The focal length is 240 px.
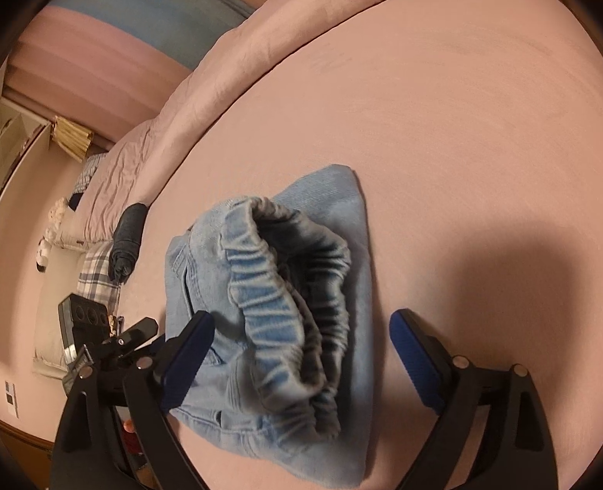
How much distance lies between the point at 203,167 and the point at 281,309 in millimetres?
372

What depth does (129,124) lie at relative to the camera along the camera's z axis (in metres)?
1.093

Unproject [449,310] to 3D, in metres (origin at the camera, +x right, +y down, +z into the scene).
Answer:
(0.062, 0.027, 0.083)

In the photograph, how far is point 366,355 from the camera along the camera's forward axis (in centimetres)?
9.6

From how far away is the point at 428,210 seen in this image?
104 mm

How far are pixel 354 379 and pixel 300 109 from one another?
0.802ft

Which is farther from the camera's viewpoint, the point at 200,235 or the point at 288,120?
the point at 288,120

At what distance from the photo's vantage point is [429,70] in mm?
125

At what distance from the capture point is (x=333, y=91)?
0.642 feet

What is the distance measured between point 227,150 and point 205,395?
31.6 centimetres

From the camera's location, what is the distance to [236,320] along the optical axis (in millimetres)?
107

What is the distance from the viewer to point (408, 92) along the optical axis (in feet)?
0.440

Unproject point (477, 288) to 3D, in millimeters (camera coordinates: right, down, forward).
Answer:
(73, 18, 77)

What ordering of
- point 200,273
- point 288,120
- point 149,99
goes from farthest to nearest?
point 149,99, point 288,120, point 200,273

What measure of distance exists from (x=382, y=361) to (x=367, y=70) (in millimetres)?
233

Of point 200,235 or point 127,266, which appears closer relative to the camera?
point 200,235

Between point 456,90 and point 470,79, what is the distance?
0.060 feet

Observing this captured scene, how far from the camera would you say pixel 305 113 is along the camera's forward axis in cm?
21.2

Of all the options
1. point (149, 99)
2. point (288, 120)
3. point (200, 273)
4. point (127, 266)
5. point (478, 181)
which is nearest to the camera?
point (478, 181)

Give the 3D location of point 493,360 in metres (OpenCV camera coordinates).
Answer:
(0.076, 0.045, 0.062)

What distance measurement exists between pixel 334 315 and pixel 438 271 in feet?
0.166

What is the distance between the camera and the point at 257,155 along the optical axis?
0.814 ft

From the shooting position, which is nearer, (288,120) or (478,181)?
(478,181)
